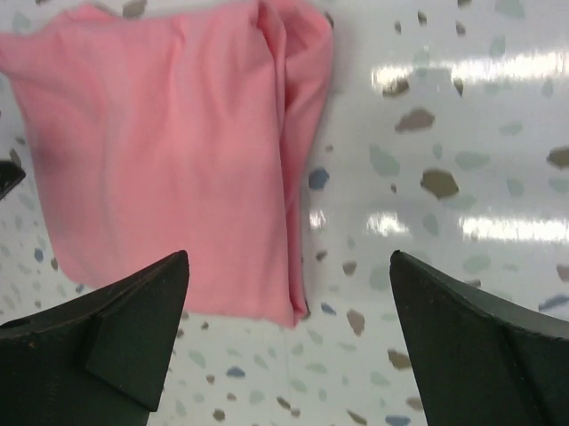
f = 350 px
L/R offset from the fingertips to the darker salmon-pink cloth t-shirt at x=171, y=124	7 cm to the left
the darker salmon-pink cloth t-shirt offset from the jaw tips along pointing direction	10 cm
